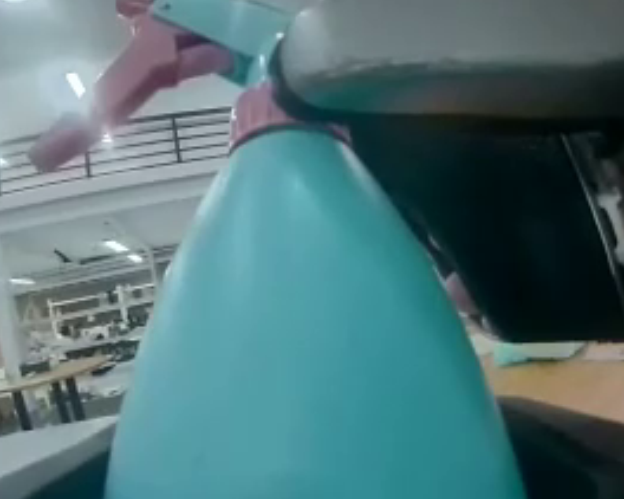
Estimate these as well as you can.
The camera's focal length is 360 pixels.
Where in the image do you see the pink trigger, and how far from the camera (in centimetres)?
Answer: 105,100, 11 centimetres
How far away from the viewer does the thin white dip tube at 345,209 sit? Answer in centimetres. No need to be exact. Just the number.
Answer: Not in frame.
